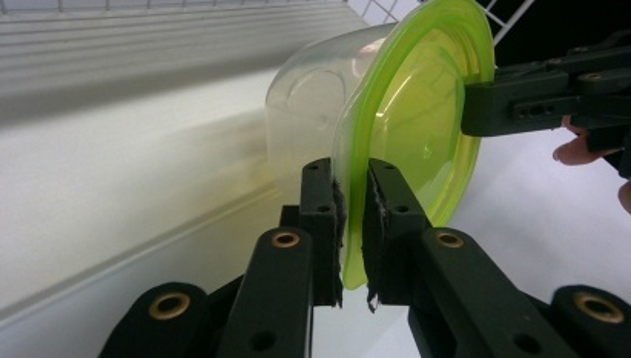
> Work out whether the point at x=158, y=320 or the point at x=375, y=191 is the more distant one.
The point at x=375, y=191
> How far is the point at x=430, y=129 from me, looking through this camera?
~0.156 meters
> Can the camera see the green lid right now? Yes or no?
Yes
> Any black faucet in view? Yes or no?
No
